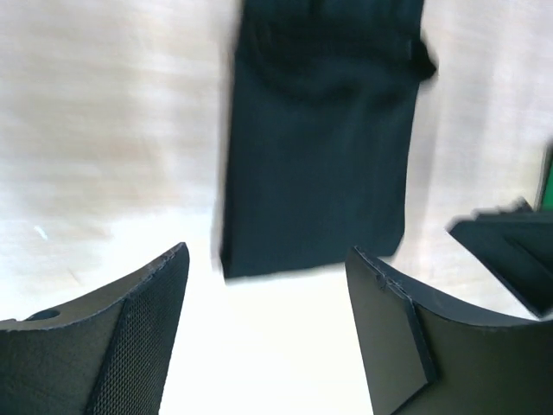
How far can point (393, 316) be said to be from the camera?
92 mm

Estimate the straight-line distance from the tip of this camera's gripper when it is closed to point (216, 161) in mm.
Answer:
115

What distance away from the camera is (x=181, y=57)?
0.719 ft

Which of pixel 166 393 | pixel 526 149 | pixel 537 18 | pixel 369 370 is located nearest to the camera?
pixel 369 370

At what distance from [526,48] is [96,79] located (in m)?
0.42

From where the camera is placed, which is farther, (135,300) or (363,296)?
(363,296)

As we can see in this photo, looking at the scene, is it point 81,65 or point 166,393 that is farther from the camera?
point 166,393

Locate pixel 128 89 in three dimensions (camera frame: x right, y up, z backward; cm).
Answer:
(-9.3, 7.5, -21.0)

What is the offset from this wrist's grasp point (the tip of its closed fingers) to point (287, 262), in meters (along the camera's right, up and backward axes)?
(0.012, -0.025, -0.130)

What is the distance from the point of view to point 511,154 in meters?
0.38

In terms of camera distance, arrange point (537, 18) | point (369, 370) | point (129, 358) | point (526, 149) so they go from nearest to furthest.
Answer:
point (129, 358)
point (369, 370)
point (537, 18)
point (526, 149)

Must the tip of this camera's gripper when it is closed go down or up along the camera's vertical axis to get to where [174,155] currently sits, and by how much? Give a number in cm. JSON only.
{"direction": "up", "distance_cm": 5.5}

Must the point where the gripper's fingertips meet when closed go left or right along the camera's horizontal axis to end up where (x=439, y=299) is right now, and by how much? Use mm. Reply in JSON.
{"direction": "right", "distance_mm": 44}

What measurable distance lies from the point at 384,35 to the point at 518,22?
18.8 cm

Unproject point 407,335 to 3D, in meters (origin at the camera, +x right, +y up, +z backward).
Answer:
(0.032, -0.031, -0.083)

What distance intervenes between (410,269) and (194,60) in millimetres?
283

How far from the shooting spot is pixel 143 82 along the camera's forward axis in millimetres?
213

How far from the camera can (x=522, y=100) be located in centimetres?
37.2

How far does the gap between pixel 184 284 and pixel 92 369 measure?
0.242ft

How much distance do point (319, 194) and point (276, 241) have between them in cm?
5.1

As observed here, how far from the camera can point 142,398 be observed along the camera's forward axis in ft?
0.31

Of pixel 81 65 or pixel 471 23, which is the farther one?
pixel 471 23

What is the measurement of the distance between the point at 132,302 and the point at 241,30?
203mm

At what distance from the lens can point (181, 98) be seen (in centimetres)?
22.4

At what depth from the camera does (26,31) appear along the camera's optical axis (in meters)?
0.18

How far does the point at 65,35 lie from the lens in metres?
0.19

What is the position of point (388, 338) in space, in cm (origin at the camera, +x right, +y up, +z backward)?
(3.2, -3.7, -9.6)
